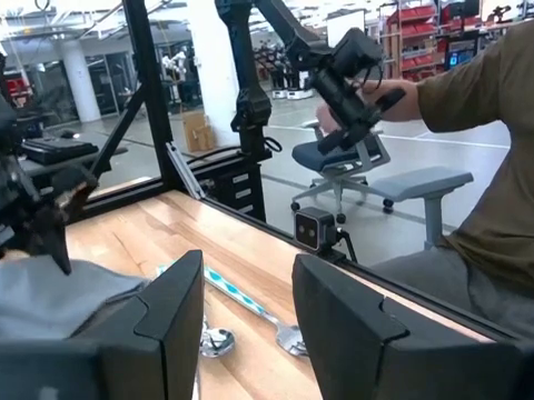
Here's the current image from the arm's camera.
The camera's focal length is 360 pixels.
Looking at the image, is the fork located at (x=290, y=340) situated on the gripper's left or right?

Confirmed: right.

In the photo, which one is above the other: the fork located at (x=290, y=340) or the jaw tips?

The jaw tips appear above the fork located at (x=290, y=340) in the photo.

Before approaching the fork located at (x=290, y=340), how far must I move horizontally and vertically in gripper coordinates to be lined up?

It's 58mm to the right and 174mm down.

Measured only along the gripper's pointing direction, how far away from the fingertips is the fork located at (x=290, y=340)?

Around 169mm to go.

